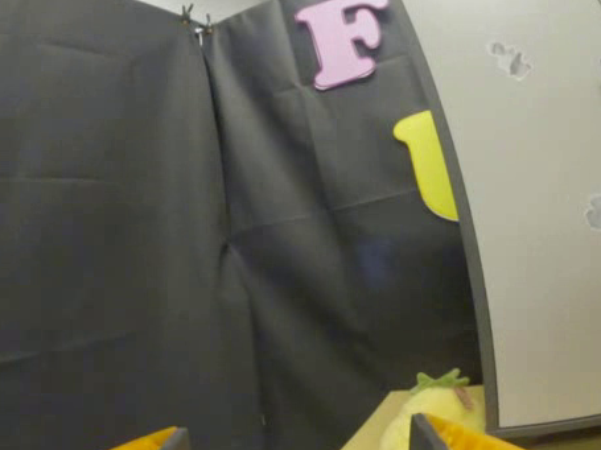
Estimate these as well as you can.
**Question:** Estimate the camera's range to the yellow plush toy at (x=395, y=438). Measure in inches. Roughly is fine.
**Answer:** 23 in

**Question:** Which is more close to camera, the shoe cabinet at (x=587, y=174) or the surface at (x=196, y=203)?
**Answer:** The shoe cabinet at (x=587, y=174)

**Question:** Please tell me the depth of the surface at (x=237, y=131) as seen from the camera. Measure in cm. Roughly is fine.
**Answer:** 118 cm

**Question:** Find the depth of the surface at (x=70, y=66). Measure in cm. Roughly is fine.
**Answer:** 81 cm

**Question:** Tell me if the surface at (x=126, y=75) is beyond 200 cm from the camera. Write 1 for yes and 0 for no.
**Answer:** 0

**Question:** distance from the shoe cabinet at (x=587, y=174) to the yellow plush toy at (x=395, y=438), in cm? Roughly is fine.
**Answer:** 53 cm

